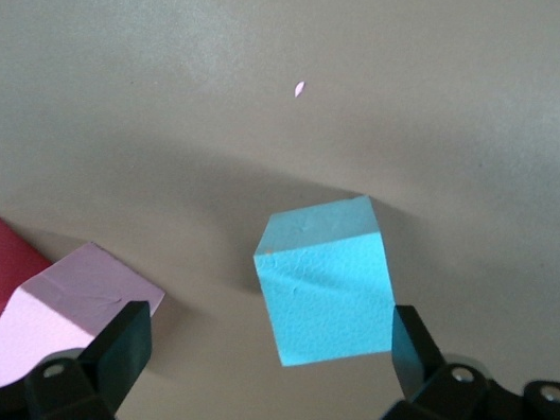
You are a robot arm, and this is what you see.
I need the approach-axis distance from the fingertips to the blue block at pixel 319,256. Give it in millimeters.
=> The blue block at pixel 319,256 is 23 mm ahead.
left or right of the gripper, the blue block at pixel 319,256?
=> That's right.
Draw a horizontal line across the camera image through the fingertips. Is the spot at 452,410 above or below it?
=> The spot at 452,410 appears below the fingertips in the camera image.
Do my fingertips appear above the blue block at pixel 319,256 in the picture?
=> No.
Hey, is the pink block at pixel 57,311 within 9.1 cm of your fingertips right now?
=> no
